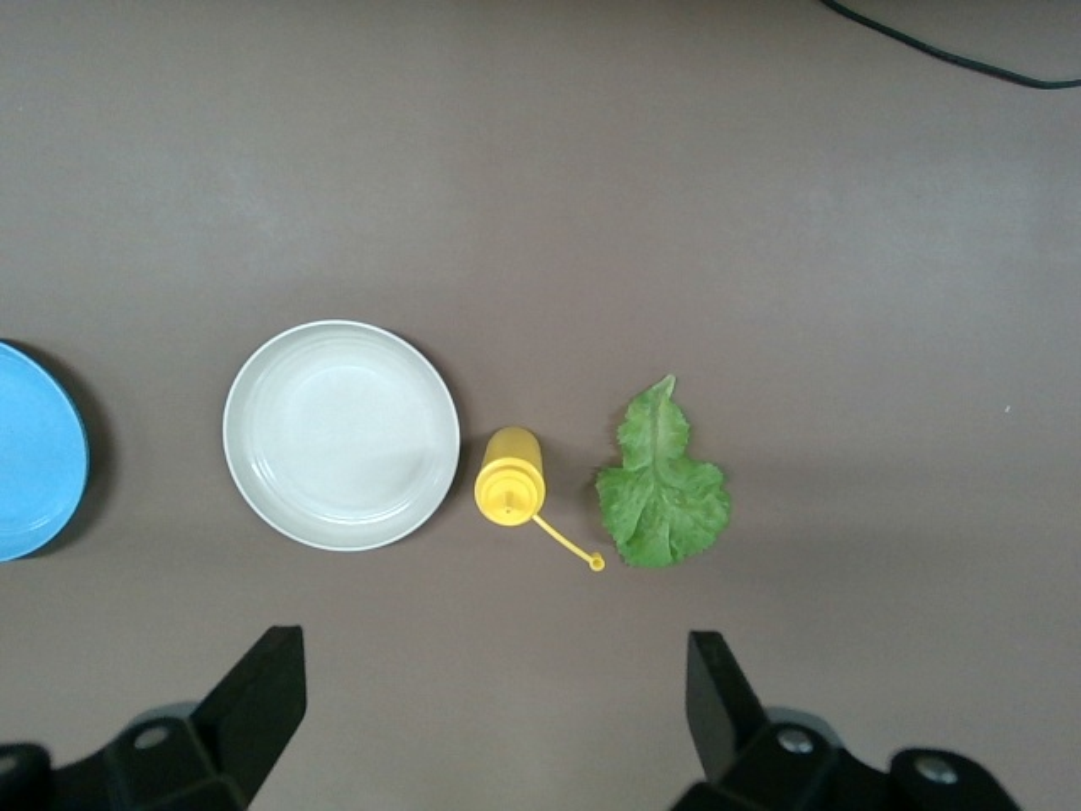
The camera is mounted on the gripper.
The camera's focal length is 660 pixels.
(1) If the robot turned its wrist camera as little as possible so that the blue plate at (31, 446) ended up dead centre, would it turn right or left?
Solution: left
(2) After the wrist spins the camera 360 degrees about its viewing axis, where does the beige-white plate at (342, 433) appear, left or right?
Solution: left
